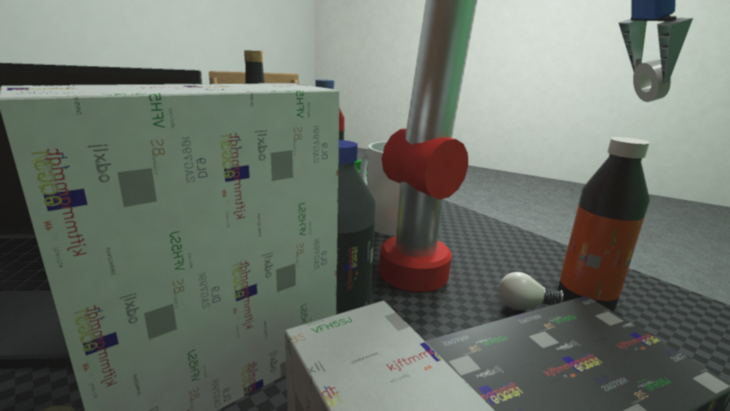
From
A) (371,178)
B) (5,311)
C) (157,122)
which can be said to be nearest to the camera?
(157,122)

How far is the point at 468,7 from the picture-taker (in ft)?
1.107

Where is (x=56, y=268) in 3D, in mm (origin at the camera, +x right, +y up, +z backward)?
(-142, -29, -181)

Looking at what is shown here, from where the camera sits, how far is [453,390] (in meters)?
0.192

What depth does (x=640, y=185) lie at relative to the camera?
349 mm

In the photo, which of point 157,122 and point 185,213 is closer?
point 157,122

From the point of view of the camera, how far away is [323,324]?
0.235 m

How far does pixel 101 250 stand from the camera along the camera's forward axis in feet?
0.625

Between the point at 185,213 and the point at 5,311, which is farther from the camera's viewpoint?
the point at 5,311

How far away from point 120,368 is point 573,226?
39.3 cm

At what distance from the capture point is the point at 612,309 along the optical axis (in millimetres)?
389

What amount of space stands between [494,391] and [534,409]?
2.5cm

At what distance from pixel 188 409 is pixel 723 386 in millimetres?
361

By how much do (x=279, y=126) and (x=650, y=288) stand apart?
0.444m

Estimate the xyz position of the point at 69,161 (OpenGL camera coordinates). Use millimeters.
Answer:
(-130, 19, -172)

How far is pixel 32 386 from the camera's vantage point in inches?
10.95

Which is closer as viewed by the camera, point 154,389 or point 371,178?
point 154,389

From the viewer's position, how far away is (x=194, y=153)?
0.205 meters

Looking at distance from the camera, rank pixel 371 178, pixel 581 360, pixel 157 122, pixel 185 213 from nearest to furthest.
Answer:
pixel 157 122
pixel 185 213
pixel 581 360
pixel 371 178

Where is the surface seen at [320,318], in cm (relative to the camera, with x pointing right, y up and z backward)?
(-3.4, -8.7, -30.3)

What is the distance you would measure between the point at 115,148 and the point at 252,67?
0.506 meters

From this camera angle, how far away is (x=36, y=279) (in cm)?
38.2

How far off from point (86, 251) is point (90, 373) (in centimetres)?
6.8
